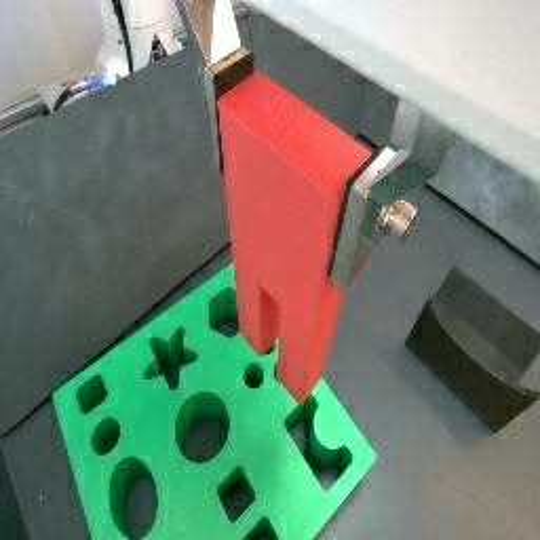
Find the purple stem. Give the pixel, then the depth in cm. Not found
